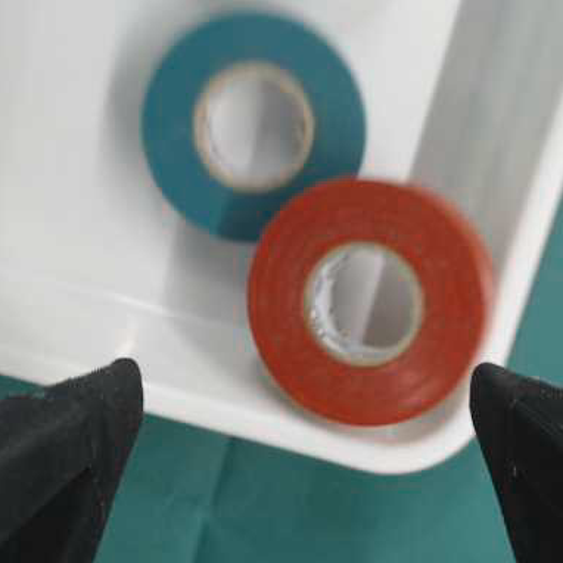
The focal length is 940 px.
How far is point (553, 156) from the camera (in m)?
0.273
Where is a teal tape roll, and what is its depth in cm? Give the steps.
Pixel: (276, 46)
Edge pixels: (155, 180), (340, 57)
Apparent span = √((340 - 155)² + (180 - 57)²) = 222 px
Actual span ≈ 6.9 cm
Depth = focal length · actual span / apparent span = 940 · 6.9 / 222 = 29.2 cm
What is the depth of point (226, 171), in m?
0.297
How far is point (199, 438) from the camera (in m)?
0.337
